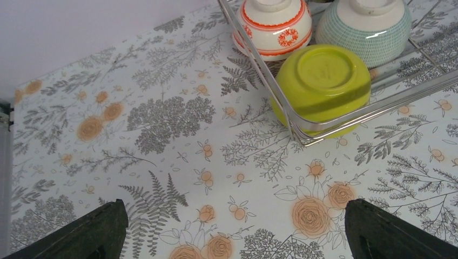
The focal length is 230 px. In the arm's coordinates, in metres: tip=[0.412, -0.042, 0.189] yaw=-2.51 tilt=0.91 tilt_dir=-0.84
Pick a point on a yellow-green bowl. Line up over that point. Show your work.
Yellow-green bowl: at (323, 76)
Going straight down, the gripper lands at: (256, 233)
Offset right in the picture ≈ 0.080 m
Offset up in the picture ≈ 0.142 m
Picture right, in the arm's axes = (cos(yaw), sin(yaw)) = (cos(-2.51), sin(-2.51)) = (-0.807, -0.590)
Picture up, in the arm's axes = (-sin(yaw), cos(yaw)) = (0.590, -0.807)
Move = offset right × picture right + offset up × picture up = 0.080 × (-0.807, -0.590) + 0.142 × (0.590, -0.807) = (0.019, -0.162) m
New position = tip + move = (0.412, -0.042) + (0.019, -0.162) = (0.431, -0.204) m
Distance to move = √(0.019² + (-0.162)²) = 0.163 m
Lined up before moving (within 0.02 m)? 0.163 ≥ 0.02, so no
